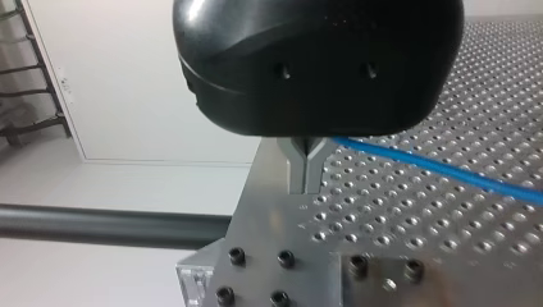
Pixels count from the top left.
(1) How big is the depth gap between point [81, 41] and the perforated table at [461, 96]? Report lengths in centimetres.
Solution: 94.4
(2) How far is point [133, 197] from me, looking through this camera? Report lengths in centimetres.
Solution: 144.3
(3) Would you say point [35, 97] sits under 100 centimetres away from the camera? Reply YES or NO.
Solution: NO
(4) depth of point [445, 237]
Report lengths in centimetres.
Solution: 24.7
